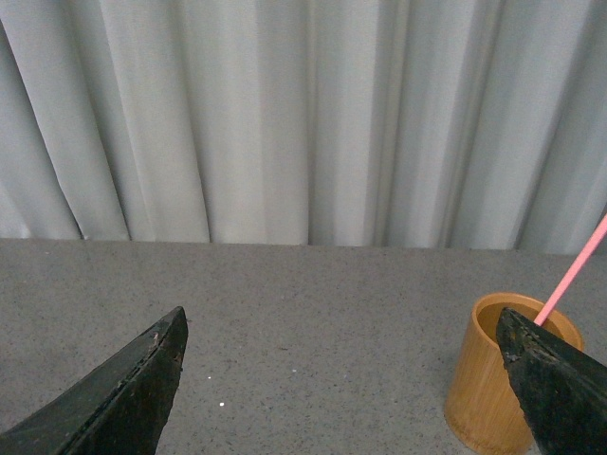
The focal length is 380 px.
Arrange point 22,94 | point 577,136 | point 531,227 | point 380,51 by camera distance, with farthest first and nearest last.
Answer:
point 531,227
point 577,136
point 22,94
point 380,51

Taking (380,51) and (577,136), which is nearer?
(380,51)

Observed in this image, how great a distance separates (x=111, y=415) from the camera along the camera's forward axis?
67 millimetres

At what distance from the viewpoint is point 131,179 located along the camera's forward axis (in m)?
0.615

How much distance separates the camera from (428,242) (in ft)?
2.119

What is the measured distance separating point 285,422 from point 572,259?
1.769 ft

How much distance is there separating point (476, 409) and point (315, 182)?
411 mm

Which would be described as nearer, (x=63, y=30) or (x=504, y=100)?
(x=63, y=30)

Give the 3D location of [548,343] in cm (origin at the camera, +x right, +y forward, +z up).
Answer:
(5.4, 8.3, -2.5)

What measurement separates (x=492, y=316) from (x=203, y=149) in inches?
18.24

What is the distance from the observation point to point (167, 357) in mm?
86

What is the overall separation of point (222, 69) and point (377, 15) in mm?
217

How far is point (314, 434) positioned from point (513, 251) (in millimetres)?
469

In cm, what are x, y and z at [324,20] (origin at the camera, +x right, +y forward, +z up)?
(2.9, 50.7, 28.7)

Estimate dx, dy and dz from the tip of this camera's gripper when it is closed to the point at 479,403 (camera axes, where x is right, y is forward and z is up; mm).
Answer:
(143, 220, -124)

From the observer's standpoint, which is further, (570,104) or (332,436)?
(570,104)

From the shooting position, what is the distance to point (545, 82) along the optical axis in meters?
0.506

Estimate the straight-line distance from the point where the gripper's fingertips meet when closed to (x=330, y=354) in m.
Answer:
0.366

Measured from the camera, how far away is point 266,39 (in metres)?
0.476

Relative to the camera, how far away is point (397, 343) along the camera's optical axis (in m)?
0.458

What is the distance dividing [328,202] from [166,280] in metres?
0.288

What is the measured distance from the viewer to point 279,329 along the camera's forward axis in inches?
18.84

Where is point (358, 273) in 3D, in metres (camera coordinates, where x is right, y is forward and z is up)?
(0.084, 0.582, -0.064)

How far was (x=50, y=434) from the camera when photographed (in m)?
0.060

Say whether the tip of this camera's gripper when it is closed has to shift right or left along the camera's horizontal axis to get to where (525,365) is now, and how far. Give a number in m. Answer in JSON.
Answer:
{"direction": "right", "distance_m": 0.044}

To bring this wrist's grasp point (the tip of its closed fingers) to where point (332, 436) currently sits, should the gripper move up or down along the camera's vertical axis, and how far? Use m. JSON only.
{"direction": "down", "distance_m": 0.174}

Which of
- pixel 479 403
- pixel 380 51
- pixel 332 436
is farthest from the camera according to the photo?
pixel 380 51
